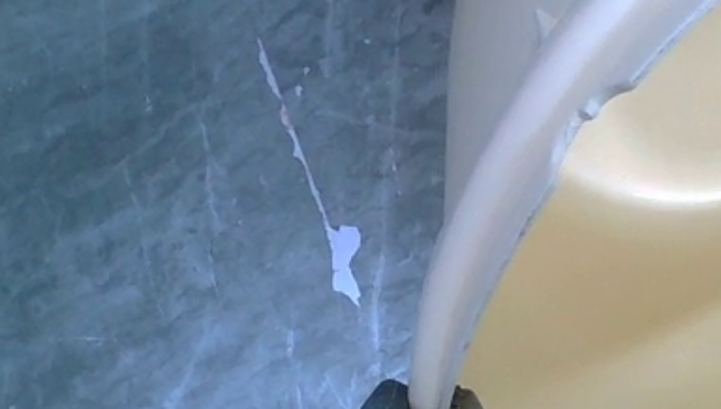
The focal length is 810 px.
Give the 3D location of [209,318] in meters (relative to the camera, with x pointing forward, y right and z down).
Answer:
(0.337, -0.060, 0.047)

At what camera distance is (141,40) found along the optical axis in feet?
1.109

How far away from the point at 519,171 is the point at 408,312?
258mm

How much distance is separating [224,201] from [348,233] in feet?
0.171

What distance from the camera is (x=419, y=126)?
35.6cm

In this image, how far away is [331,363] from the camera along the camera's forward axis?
346 mm

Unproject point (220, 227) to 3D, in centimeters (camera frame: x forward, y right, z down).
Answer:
(34.0, -5.5, 1.0)

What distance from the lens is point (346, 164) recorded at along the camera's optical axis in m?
0.350

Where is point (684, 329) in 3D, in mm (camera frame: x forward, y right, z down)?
(218, 92, 35)

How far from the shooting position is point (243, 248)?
1.119ft

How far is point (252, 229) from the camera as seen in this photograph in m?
0.342

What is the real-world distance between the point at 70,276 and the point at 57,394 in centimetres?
4.7

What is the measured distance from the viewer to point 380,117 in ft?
1.161

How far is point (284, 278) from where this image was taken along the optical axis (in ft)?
1.128

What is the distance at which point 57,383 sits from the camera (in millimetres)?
326

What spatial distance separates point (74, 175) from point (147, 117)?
0.117ft

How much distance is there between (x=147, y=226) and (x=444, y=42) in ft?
0.479

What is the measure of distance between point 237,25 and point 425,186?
0.328 ft
